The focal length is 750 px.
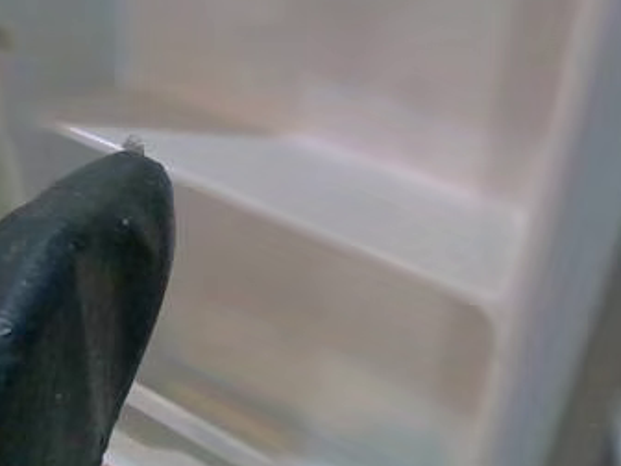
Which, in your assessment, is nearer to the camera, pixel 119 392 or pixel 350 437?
pixel 119 392

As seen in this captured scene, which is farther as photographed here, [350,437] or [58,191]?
[350,437]

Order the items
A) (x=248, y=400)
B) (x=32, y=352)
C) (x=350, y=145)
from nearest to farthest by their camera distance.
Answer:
(x=32, y=352) → (x=350, y=145) → (x=248, y=400)

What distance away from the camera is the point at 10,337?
0.065 metres

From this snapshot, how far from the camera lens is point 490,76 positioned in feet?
1.142

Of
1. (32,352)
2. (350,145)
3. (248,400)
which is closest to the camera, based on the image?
(32,352)

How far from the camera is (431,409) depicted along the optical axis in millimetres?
487

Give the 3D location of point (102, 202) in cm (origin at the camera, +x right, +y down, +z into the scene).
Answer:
(-2.3, -0.3, 8.4)

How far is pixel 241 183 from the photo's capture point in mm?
435

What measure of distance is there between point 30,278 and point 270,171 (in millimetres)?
368

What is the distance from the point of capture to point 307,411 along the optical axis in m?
0.546

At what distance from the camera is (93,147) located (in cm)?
47.1

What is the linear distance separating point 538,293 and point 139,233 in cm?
29.9

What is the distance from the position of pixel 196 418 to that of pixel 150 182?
1.709ft

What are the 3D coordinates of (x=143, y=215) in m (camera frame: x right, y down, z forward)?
(-0.019, -0.002, 0.090)

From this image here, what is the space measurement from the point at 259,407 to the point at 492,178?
0.276 meters

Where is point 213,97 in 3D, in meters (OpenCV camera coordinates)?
(-0.057, -0.080, 0.440)

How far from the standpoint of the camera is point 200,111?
1.474ft

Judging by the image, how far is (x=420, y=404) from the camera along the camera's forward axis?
0.489 metres

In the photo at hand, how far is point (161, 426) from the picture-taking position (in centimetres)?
61.2

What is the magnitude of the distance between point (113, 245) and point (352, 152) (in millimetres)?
341

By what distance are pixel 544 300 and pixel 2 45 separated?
0.336 m

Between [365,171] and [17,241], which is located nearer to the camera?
[17,241]
